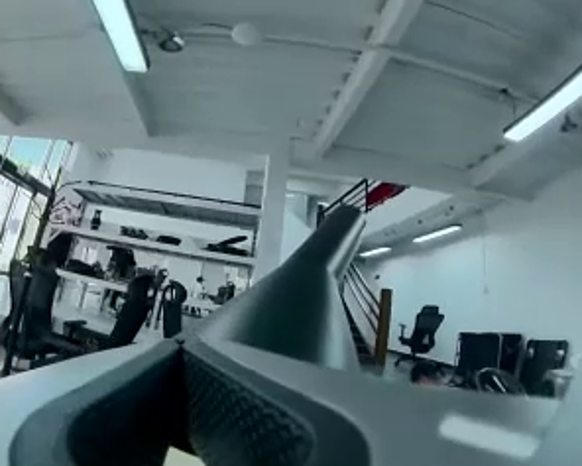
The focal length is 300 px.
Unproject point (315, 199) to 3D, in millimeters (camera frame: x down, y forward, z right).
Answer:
(-639, 6032, 484)

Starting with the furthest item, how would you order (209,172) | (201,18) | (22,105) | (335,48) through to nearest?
(209,172) → (22,105) → (335,48) → (201,18)

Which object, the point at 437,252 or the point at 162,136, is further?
the point at 437,252

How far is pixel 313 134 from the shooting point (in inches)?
104.76

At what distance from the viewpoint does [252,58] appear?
1.70 metres

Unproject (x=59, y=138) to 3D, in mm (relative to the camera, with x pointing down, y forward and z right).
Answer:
(-893, 2151, -2166)

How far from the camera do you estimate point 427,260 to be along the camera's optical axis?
4.89 meters

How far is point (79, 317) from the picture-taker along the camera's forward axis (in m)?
1.72

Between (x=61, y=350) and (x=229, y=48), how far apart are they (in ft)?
6.60

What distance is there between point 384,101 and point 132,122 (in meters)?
2.15

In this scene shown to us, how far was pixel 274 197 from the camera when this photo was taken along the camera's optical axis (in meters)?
2.55

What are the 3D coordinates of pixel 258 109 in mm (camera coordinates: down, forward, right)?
(-977, 2264, -213)

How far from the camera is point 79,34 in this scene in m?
1.28

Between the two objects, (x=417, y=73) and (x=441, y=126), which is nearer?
(x=417, y=73)

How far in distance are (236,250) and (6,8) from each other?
2346 millimetres

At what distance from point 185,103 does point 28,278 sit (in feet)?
5.79

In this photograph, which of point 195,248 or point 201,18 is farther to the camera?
point 195,248

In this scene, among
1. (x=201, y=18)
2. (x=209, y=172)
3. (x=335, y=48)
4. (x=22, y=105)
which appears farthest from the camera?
(x=209, y=172)

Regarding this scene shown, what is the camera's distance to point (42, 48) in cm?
130.1

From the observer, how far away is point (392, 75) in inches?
74.88

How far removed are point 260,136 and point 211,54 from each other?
1.02m

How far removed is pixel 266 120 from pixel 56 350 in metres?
2.28

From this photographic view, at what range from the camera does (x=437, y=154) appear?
9.652 feet
